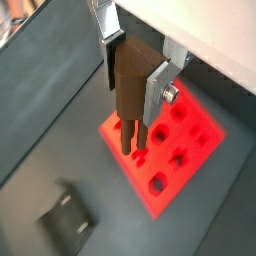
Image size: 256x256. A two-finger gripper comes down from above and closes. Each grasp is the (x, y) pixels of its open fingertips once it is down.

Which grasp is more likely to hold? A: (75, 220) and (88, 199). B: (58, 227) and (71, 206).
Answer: A

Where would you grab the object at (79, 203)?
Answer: [[72, 205], [81, 193]]

